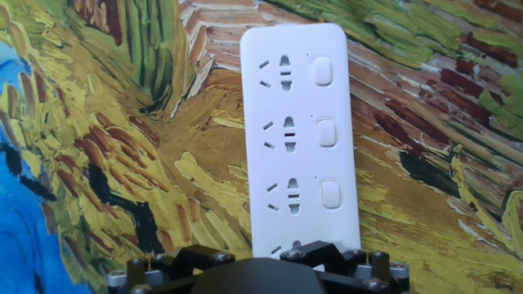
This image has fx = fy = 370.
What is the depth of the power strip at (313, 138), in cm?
25.2
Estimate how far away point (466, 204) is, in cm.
28.1
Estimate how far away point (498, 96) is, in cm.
28.3
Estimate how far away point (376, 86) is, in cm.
27.9
